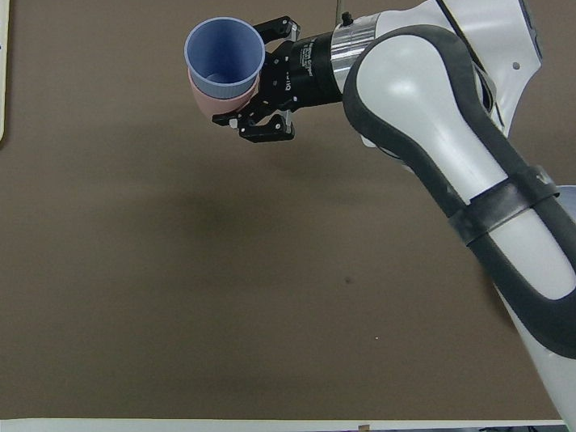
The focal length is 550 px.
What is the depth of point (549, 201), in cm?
34.0
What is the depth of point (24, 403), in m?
0.81
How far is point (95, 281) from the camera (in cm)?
83.9
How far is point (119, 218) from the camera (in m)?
0.85
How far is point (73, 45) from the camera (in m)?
0.88
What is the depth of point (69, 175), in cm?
85.3
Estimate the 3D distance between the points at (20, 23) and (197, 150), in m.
0.35
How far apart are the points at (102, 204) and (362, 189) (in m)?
0.40
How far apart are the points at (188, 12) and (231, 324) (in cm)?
48.6
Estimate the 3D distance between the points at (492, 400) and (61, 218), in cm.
69.6
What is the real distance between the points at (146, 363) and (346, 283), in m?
0.32
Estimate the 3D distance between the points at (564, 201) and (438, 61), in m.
0.59
